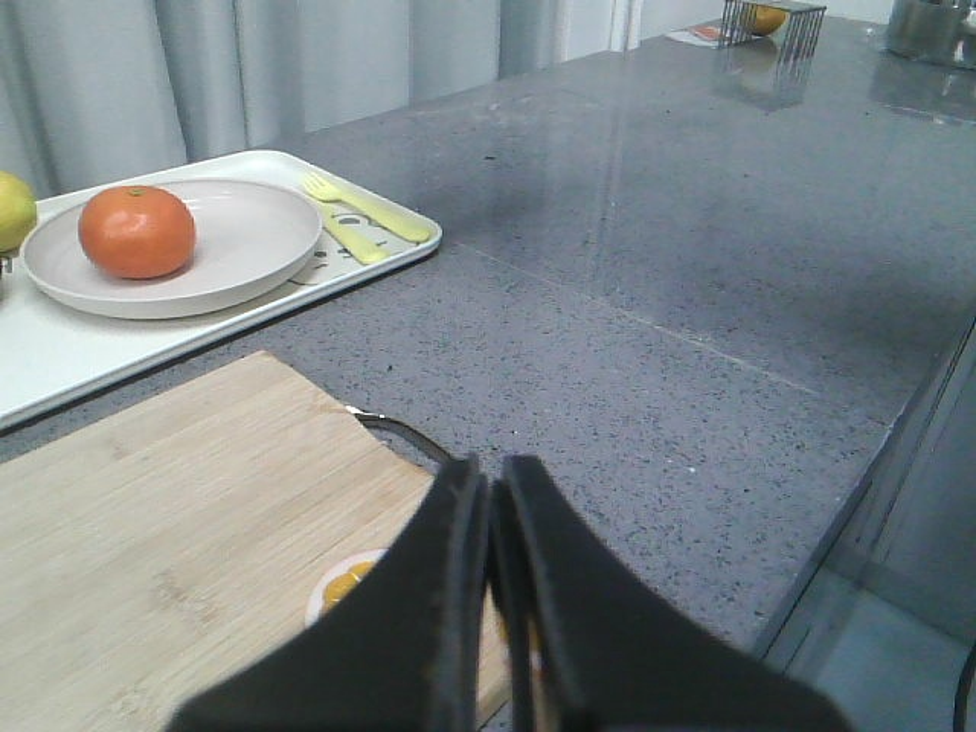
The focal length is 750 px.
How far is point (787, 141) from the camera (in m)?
0.838
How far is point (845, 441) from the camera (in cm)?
40.9
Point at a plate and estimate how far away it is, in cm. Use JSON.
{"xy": [260, 229], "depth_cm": 60.2}
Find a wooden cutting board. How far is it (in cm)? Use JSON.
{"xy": [171, 534], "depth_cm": 32.0}
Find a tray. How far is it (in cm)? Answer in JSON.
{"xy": [110, 349], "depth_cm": 45.3}
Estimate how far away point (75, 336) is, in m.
0.464
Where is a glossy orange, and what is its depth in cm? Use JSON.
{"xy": [138, 229], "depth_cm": 48.6}
